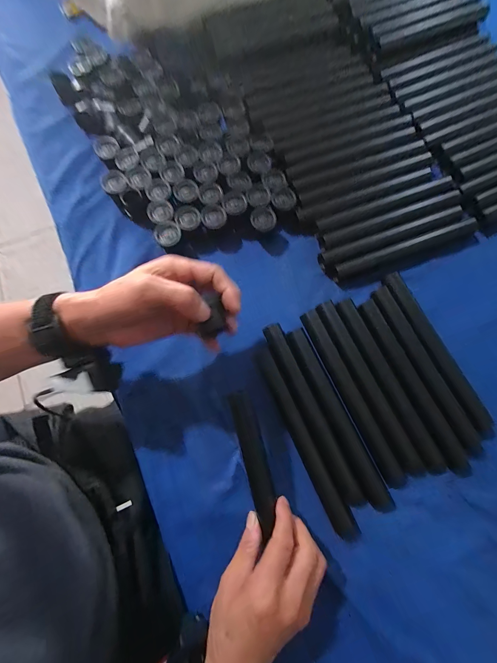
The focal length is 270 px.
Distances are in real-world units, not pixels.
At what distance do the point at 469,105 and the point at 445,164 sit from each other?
144mm

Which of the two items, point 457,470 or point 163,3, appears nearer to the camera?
point 457,470

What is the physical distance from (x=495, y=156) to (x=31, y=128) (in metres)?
0.742

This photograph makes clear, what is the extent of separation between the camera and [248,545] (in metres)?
0.261

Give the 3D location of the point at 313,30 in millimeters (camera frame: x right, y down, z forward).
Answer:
(117, -533, 522)

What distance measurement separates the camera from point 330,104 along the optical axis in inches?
19.00

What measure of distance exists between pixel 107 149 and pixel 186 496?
0.505 metres

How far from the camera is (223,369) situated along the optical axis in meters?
0.361

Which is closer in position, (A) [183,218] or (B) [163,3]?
(A) [183,218]

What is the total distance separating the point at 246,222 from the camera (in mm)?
399

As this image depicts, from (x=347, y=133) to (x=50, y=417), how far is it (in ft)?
2.108

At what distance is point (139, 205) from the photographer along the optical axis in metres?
0.417

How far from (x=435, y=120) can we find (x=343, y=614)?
0.715m

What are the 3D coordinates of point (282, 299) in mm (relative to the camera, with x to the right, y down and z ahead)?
(46, -41, 370)

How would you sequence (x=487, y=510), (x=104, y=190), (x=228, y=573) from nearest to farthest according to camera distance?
(x=228, y=573) → (x=487, y=510) → (x=104, y=190)

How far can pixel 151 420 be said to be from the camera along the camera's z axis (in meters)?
0.341

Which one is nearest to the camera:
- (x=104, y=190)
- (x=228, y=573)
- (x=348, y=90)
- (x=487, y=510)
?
(x=228, y=573)

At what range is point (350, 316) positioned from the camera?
0.369 meters

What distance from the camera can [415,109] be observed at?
47.7 cm

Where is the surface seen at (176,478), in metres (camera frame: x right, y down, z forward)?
(-0.087, 0.181, 0.327)

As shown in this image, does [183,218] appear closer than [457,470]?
No

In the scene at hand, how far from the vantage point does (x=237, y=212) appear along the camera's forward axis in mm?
403

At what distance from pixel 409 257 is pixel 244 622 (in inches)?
18.16
